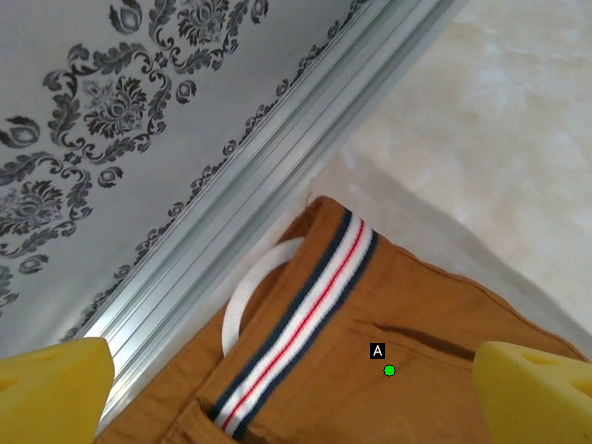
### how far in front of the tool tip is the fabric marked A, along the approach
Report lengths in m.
0.050 meters

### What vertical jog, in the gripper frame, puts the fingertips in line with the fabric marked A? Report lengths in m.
Down: 0.060 meters

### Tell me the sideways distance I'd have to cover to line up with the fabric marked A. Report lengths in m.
Right: 0.044 meters

